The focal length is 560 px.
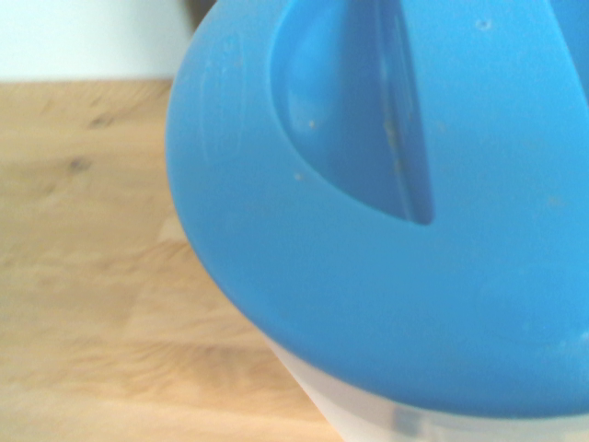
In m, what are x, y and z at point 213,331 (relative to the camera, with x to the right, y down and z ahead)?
(-0.066, 0.091, 0.442)

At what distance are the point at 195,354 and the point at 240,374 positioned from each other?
0.041 meters

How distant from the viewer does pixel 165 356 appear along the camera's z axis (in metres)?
0.433

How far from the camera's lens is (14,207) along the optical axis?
0.551 metres

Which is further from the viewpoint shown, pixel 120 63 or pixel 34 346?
pixel 120 63

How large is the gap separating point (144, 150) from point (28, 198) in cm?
12.1

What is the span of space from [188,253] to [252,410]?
155 millimetres

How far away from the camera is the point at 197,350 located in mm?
433

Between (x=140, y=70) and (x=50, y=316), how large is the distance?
0.324m

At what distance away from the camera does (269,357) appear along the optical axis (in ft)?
1.386

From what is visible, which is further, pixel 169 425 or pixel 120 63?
pixel 120 63

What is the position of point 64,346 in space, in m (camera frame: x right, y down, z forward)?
(-0.184, 0.104, 0.449)

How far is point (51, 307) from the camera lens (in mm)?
475

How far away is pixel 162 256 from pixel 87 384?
121 mm

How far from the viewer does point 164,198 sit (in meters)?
0.538

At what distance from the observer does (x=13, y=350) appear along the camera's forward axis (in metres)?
0.452

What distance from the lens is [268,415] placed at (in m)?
0.395

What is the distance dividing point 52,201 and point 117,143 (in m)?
0.090

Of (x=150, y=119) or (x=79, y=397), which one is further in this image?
(x=150, y=119)

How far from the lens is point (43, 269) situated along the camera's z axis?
1.643 feet

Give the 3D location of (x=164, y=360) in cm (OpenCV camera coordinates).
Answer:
(-10.1, 11.1, 43.2)
